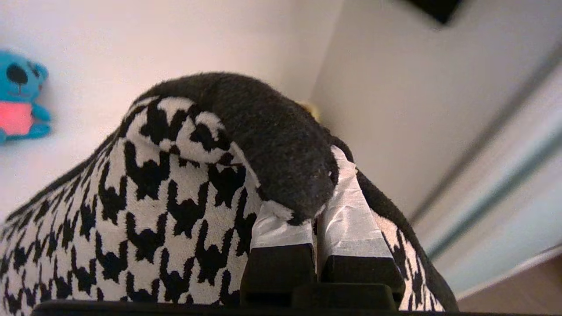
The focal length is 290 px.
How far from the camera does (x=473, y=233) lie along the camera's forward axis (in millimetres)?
605

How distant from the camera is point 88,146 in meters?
0.684

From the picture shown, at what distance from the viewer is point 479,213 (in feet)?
1.878

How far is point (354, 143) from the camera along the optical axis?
788mm

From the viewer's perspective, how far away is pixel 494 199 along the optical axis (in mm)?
538

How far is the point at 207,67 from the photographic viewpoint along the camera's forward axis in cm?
71.4

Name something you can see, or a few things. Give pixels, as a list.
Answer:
- blue plush toy (19, 97)
